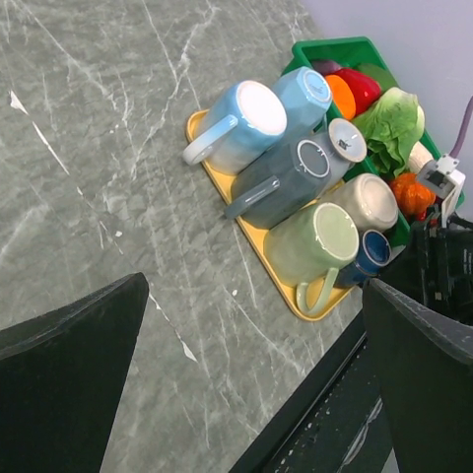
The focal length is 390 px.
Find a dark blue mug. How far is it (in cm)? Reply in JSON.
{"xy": [374, 251], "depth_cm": 48.3}
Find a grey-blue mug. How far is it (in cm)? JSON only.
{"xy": [290, 176], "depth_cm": 41.7}
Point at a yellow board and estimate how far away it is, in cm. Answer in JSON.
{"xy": [222, 181], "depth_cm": 48.6}
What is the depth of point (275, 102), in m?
0.458
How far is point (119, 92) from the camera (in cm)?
45.0
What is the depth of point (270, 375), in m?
0.435
